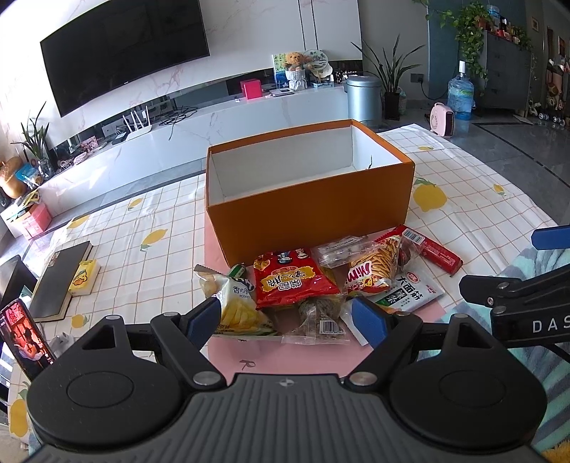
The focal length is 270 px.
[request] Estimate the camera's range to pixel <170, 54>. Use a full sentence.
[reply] The camera is separated from pixel <170, 54> by 132 cm.
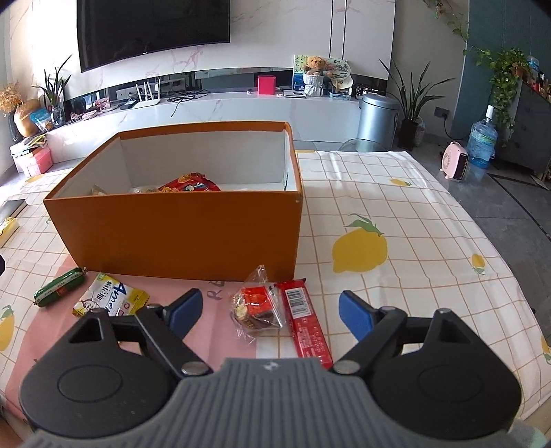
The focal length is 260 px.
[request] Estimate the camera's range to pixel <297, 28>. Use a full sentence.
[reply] The camera is separated from pixel <297, 28> by 136 cm.
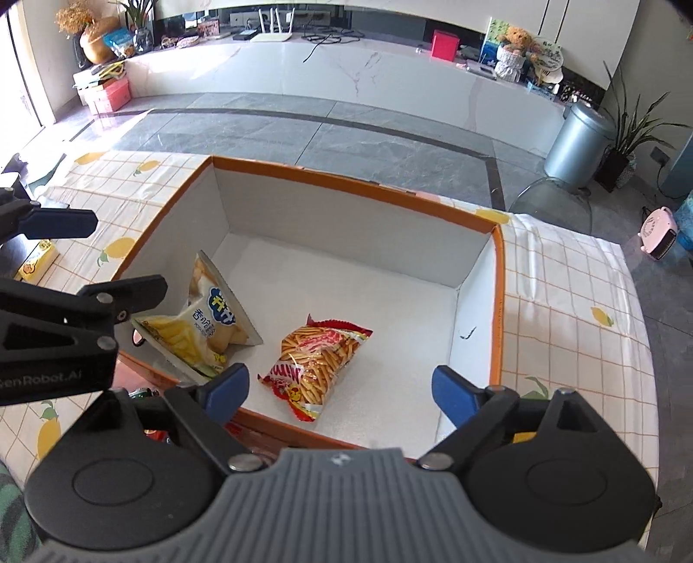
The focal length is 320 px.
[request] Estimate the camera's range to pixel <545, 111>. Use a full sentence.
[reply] The camera is separated from pixel <545, 111> by 113 cm.
